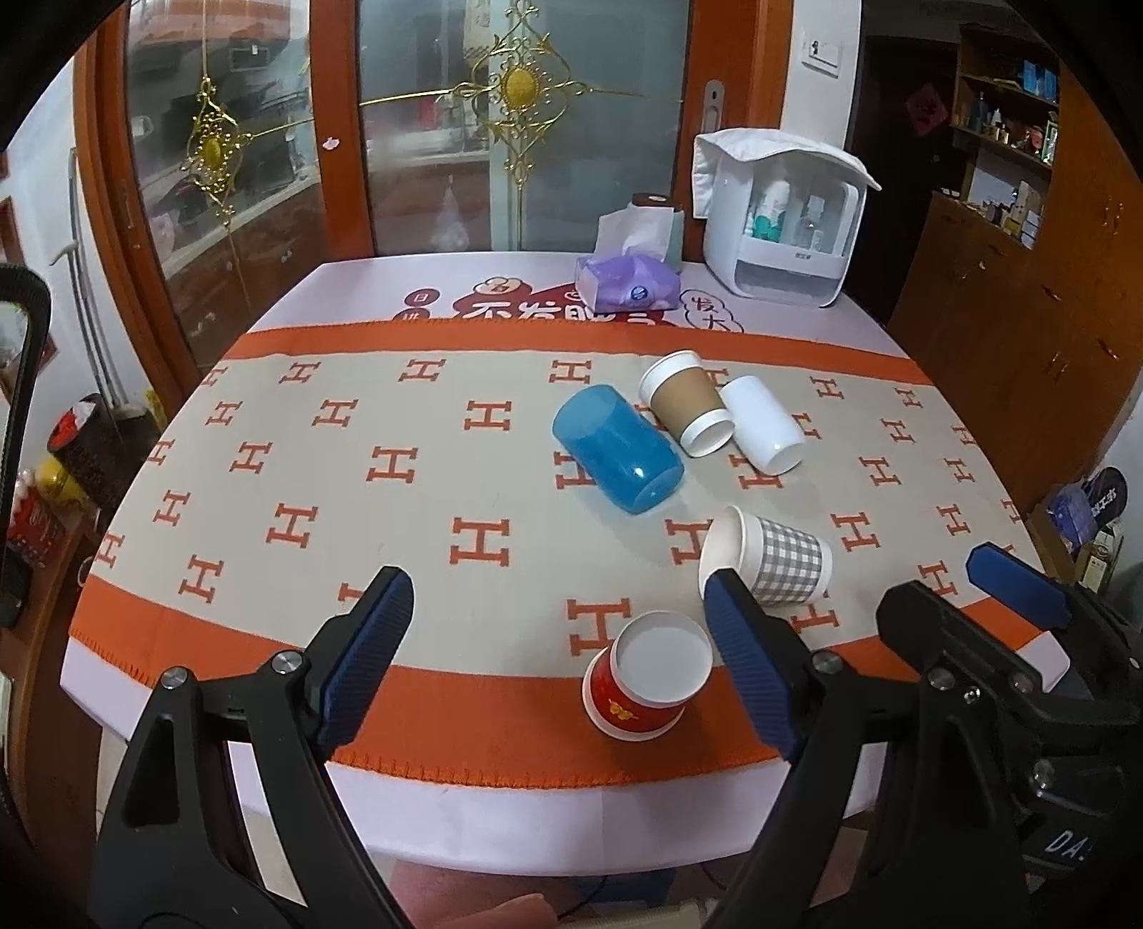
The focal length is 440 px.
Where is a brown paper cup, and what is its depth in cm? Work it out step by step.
Pixel: (676, 388)
Endpoints: (660, 359), (711, 452)
Size in pixels = √((711 − 660)² + (452 − 359)²) = 106 px
True size ≈ 10.4 cm
Distance = focal length × true size / size in pixels = 440 × 10.4 / 106 = 43.2 cm
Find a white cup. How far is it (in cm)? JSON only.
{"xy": [768, 434], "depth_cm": 38.0}
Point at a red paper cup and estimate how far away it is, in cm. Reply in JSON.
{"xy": [644, 679], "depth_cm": 20.2}
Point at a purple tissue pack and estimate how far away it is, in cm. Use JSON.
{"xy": [633, 281], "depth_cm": 59.8}
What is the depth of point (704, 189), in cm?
70.4
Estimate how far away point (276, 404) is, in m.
0.45
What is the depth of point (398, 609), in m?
0.11
